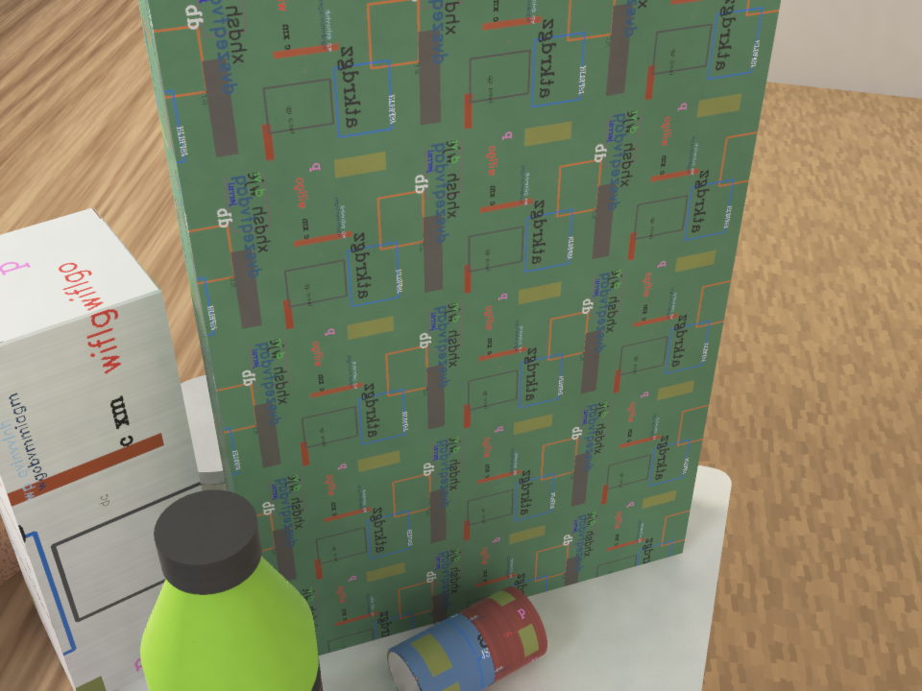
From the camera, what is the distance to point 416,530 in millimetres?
466

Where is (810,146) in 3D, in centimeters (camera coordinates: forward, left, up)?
(265.0, -83.3, 47.5)

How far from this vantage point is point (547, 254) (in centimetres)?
40.3

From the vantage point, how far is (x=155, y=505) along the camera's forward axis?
437mm

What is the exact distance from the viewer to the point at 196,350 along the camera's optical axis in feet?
2.20

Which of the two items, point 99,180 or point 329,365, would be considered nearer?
point 329,365

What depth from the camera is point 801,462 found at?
70.37 inches

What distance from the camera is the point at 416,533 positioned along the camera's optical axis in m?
0.47

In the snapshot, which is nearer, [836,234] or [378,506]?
[378,506]

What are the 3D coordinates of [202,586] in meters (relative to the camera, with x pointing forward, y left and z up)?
(0.321, 0.075, -0.070)

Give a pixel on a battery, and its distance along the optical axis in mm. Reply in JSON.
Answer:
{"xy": [471, 646], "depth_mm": 460}

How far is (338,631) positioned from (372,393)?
131mm

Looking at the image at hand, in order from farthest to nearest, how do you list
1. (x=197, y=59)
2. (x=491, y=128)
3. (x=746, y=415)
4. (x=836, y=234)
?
(x=836, y=234) → (x=746, y=415) → (x=491, y=128) → (x=197, y=59)

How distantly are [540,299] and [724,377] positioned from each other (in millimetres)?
1605

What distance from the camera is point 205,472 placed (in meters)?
0.54

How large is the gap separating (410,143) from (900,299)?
1987 mm

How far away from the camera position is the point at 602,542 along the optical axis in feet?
1.69

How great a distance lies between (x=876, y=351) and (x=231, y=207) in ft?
6.11
